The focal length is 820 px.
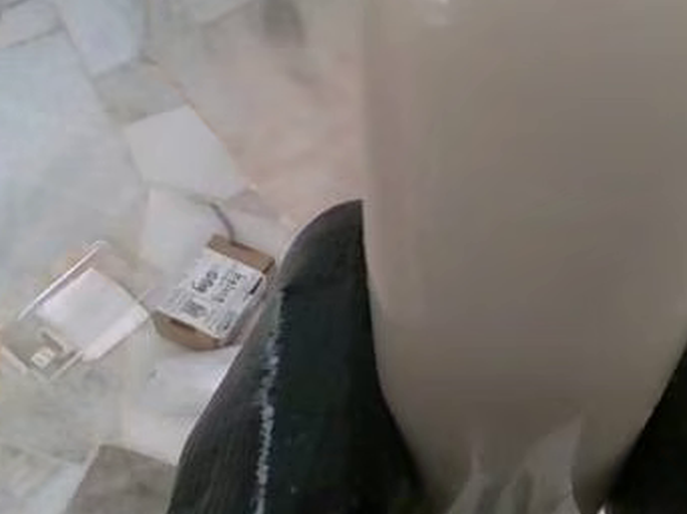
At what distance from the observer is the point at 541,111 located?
6.8 cm

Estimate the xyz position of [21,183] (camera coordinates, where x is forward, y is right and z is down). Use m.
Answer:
(1.062, -0.410, -0.093)

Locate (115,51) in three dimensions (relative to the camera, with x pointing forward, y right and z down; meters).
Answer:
(1.220, -0.334, -0.303)

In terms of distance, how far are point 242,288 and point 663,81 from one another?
85.3cm

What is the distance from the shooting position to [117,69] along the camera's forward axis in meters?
1.194

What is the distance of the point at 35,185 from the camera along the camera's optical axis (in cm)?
105.9

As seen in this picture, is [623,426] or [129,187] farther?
[129,187]

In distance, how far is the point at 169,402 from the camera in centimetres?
86.7

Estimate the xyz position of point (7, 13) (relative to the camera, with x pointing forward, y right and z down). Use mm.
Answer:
(1283, -516, -375)

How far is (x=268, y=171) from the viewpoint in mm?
1065

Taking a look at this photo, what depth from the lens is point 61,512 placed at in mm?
805

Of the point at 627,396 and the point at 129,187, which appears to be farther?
the point at 129,187

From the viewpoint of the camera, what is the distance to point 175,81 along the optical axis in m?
1.176

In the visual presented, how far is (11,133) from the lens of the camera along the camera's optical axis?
1.117 m

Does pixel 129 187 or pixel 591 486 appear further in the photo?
pixel 129 187

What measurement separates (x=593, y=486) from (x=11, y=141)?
1153 mm

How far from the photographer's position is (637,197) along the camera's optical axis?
0.068 meters

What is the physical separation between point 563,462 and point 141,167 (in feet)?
3.462

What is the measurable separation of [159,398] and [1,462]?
165mm

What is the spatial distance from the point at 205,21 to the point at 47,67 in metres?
0.241
